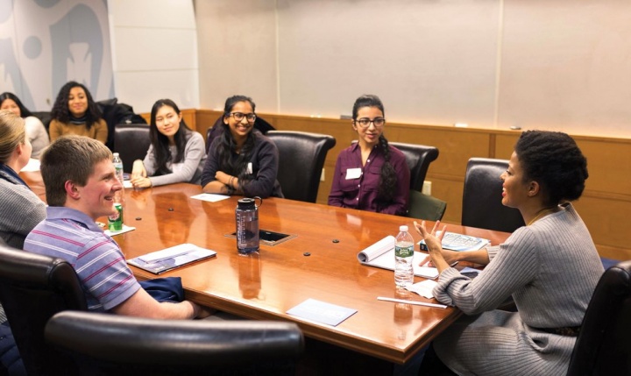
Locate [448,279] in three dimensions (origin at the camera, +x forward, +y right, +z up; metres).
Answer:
(1.96, 0.42, -0.29)

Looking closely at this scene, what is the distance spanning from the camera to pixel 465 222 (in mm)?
3141

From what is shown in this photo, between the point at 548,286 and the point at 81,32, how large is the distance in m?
6.01

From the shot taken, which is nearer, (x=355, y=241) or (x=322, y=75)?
(x=355, y=241)

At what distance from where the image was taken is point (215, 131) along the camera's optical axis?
4125 mm

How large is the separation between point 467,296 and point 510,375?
0.28 meters

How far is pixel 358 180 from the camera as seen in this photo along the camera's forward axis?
3541mm

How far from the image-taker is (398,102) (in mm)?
5484

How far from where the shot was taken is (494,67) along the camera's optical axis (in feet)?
16.2

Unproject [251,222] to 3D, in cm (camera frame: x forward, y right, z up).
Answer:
(247, -25, -13)

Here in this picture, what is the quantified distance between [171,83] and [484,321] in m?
5.20

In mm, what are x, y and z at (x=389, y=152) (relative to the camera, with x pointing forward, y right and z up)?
(3469, 410, 199)

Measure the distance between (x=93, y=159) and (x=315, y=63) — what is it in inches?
167

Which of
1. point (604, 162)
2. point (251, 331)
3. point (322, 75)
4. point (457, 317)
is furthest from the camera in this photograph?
point (322, 75)

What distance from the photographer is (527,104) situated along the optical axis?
484cm

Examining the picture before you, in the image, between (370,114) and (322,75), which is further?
(322,75)

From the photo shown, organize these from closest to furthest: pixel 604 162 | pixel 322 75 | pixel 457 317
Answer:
pixel 457 317 < pixel 604 162 < pixel 322 75

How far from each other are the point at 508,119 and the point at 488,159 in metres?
1.95

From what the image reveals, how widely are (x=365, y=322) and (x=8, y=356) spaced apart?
1.18 m

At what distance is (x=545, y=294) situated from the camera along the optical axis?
1.88m

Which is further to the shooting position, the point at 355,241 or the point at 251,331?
the point at 355,241

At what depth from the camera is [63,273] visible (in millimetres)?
1548

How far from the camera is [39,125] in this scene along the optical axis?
17.3 ft
